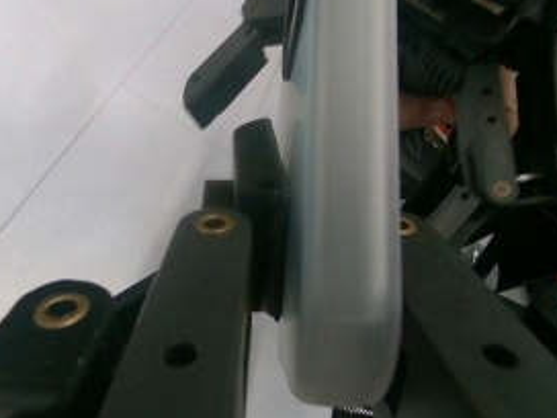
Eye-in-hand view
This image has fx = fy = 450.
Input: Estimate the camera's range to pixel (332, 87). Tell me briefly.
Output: The image puts pixel (332, 87) at a depth of 2.7 inches.
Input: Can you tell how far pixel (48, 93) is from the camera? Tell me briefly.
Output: Pixel (48, 93) sits 9.7 inches from the camera.
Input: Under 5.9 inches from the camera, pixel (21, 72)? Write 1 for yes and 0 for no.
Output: 0
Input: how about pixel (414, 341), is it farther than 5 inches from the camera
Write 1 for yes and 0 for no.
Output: 0
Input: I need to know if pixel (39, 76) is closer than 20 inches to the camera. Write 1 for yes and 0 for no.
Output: 1
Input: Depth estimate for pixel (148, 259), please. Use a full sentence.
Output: From where the picture was taken, pixel (148, 259) is about 9.3 inches away.
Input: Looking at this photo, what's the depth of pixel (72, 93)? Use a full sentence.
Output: The distance between the camera and pixel (72, 93) comes out to 10.1 inches.
